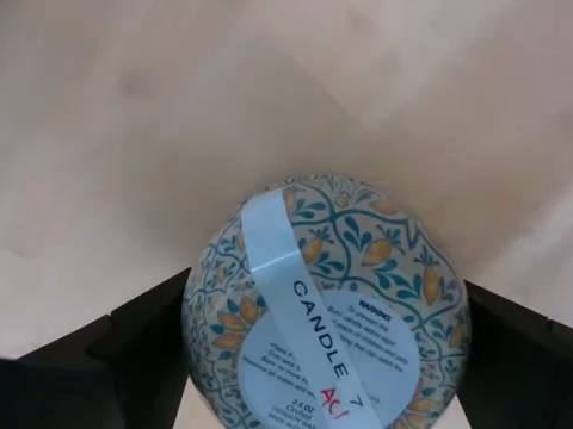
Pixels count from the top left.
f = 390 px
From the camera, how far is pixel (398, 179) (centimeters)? It's 10.2 cm away.
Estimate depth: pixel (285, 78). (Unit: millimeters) Roughly 96 mm from the viewpoint.
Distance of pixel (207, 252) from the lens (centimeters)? It's roughly 8.1 cm from the lens.
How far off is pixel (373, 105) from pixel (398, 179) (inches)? It comes to 0.8 in.
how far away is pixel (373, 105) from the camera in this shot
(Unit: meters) Its depth is about 0.097 m.
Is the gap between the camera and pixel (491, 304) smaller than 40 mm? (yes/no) No.
